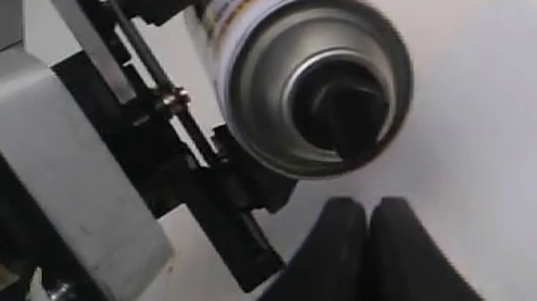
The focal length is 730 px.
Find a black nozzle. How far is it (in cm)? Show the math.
Pixel: (339, 100)
Endpoints: (297, 85), (383, 128)
Apparent size = √((383 − 297)² + (128 − 85)²) = 96 px
Physical size ≈ 2.8 cm
Distance = focal length × physical size ÷ apparent size = 730 × 2.8 ÷ 96 = 21.3 cm
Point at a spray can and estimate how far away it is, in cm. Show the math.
Pixel: (306, 61)
Endpoints: (221, 108), (391, 23)
Apparent size = √((391 − 221)² + (108 − 23)²) = 190 px
Physical size ≈ 6.2 cm
Distance = focal length × physical size ÷ apparent size = 730 × 6.2 ÷ 190 = 23.8 cm
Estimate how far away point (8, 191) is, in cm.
19.7
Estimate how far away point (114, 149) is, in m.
0.255
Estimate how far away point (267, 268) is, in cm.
31.2
